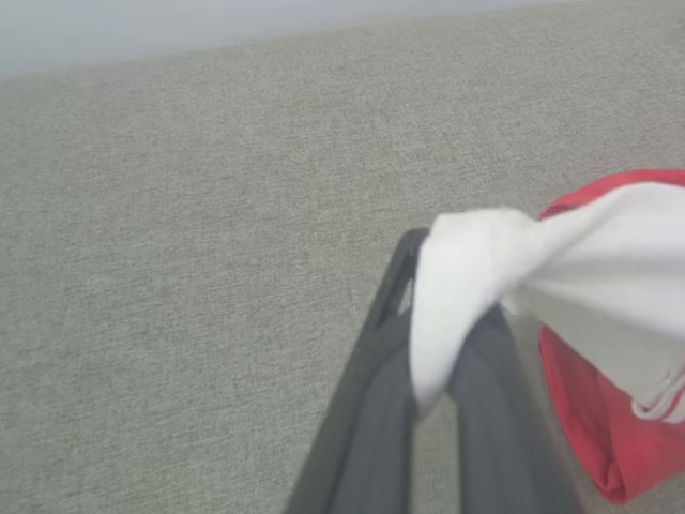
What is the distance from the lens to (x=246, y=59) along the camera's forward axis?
0.38 metres

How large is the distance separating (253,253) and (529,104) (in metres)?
0.19

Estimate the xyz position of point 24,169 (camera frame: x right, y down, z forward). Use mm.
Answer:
(-178, -51, 334)

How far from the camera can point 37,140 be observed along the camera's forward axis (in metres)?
0.35

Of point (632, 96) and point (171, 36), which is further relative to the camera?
point (171, 36)

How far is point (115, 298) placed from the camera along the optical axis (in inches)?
10.53

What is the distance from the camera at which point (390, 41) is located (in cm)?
37.5

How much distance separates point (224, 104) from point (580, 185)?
228 mm

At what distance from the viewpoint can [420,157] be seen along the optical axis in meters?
0.29

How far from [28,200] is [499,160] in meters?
0.26

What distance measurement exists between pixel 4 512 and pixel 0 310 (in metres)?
0.09

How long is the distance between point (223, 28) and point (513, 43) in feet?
1.08

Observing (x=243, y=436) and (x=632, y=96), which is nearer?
(x=243, y=436)

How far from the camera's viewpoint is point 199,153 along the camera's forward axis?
31.9 cm

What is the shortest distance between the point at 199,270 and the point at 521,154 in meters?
0.18

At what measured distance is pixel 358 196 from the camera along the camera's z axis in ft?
0.92

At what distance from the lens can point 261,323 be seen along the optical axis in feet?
0.81

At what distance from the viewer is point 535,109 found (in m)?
0.30

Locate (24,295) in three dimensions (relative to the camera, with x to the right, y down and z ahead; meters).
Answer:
(-0.144, 0.016, 0.277)

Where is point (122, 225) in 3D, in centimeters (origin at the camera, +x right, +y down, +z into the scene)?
(-10.9, -1.7, 29.3)

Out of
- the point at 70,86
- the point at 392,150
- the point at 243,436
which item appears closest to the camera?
the point at 243,436

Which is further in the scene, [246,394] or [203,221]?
[203,221]

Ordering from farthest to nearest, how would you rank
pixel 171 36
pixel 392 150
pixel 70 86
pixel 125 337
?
pixel 171 36
pixel 70 86
pixel 392 150
pixel 125 337
